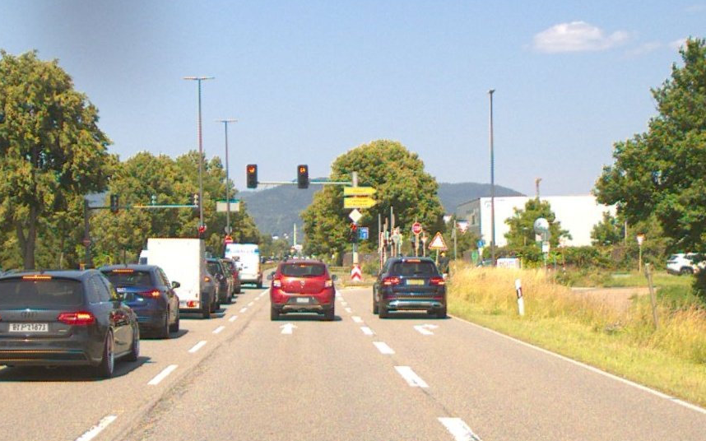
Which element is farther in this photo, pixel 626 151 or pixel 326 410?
pixel 626 151

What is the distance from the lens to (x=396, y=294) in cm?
3545

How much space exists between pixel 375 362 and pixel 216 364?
7.97 feet

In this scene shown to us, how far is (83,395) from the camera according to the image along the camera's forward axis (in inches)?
607

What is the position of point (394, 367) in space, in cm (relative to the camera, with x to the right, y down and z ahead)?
(60, 205, 1935)

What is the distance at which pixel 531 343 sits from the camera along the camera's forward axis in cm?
2517

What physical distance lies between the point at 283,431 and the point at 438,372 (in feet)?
22.7

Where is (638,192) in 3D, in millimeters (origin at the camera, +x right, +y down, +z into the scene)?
(9427, -895, 44085)

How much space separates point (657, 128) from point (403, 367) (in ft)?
89.3

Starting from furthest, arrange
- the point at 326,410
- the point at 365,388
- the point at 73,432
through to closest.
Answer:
1. the point at 365,388
2. the point at 326,410
3. the point at 73,432

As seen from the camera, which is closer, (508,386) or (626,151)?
(508,386)

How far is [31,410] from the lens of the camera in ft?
45.8

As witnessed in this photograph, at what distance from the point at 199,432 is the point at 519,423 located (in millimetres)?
3193

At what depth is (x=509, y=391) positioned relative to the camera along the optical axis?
52.9 ft

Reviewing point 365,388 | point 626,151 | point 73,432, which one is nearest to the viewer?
point 73,432

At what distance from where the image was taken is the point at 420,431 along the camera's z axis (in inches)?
484

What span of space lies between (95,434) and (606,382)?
7.65 metres

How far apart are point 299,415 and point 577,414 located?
113 inches

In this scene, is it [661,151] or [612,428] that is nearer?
[612,428]

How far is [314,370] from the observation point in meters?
19.0

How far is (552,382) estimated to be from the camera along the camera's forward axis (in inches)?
678

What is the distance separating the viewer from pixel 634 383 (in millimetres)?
17085

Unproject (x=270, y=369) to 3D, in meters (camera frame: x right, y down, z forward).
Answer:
(-1.19, 2.05, 19.01)
